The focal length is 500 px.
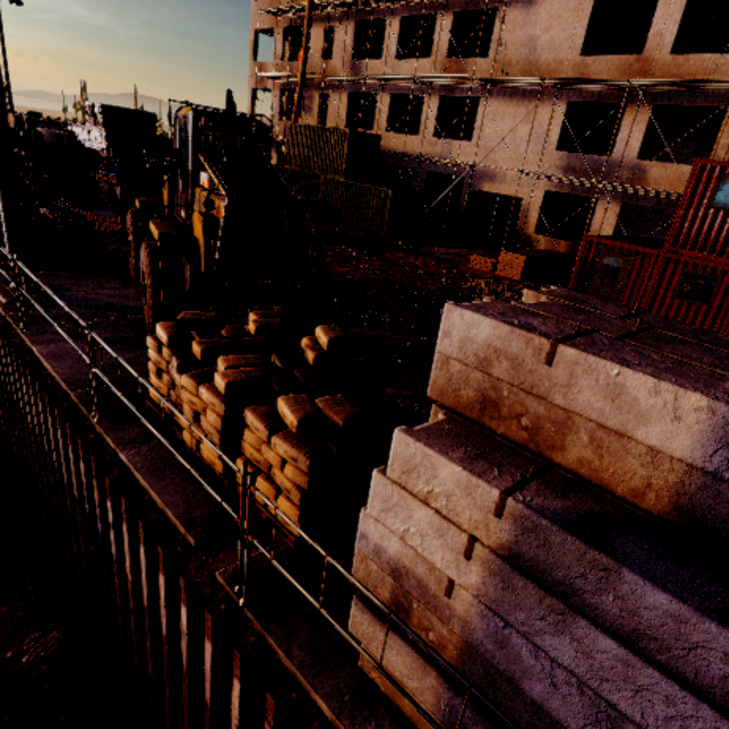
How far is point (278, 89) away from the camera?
132ft

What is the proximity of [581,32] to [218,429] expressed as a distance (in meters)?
26.5

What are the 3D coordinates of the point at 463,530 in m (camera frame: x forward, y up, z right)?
(3.05, -1.03, 0.61)

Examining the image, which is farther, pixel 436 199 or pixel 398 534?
pixel 436 199

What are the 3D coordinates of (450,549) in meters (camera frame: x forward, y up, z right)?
(3.13, -1.18, 0.55)

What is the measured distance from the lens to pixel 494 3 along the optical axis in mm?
26449

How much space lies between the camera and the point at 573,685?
263cm

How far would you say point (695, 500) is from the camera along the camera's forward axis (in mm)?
2636

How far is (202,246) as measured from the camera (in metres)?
8.24

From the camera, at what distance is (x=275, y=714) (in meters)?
3.84

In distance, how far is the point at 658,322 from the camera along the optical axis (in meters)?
3.99

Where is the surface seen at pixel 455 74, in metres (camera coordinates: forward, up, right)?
(26.75, 14.90, 4.74)

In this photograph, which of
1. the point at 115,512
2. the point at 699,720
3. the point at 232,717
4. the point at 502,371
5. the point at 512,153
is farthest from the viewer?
the point at 512,153

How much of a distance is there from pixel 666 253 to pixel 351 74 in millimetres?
26718

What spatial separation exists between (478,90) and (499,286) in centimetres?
1476

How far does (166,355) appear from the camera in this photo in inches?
276

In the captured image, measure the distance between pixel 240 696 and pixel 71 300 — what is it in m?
10.2

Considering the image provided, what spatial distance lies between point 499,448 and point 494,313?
0.95 metres

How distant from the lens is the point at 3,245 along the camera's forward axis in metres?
13.6

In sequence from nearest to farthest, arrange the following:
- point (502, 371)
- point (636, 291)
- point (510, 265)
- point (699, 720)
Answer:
1. point (699, 720)
2. point (502, 371)
3. point (636, 291)
4. point (510, 265)

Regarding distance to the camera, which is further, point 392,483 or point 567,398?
point 392,483

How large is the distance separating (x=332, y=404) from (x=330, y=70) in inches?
1439

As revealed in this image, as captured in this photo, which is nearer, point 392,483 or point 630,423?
point 630,423
